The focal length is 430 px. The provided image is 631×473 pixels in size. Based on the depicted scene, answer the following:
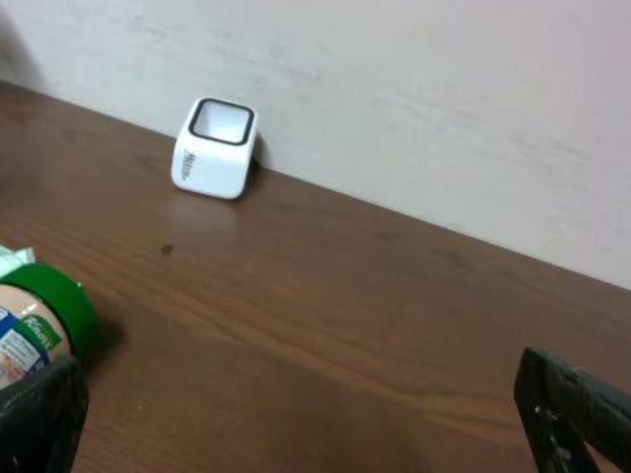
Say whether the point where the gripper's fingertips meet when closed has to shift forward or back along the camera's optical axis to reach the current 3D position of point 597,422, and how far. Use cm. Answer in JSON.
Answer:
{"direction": "back", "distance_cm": 2.2}

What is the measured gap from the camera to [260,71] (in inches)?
21.77

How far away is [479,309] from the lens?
0.45 metres

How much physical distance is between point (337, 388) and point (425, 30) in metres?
0.41

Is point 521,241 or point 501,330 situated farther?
point 521,241

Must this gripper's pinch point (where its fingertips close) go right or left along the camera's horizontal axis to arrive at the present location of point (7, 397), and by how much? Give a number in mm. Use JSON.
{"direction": "left", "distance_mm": 48}

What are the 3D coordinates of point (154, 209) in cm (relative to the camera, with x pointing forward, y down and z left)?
(44.4, -2.9, 17.1)

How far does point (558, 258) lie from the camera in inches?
23.58

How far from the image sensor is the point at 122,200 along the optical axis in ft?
1.45

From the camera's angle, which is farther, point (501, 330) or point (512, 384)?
point (501, 330)

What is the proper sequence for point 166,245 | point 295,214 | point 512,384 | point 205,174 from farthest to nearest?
1. point 295,214
2. point 205,174
3. point 166,245
4. point 512,384

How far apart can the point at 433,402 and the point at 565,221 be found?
374mm

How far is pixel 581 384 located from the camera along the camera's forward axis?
77mm

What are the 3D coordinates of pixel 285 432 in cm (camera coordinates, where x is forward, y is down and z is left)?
(26.9, 12.4, 1.9)

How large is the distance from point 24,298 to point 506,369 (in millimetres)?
370

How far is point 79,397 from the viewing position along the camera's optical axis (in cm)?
9.1

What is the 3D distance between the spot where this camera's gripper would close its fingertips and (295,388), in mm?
219

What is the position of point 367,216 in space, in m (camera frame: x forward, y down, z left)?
(0.571, -0.027, -0.068)

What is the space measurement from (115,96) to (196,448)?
1.760 feet

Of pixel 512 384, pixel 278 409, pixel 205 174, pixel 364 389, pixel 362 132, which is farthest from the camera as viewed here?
pixel 362 132

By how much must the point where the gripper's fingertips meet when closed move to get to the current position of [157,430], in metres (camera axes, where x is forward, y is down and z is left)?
(0.152, 0.080, 0.089)

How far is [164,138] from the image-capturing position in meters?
0.61

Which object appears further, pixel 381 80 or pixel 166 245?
pixel 381 80

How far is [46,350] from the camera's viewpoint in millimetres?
212

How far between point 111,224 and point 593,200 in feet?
1.88

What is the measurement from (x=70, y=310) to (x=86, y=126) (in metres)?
0.43

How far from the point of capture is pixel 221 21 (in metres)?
0.53
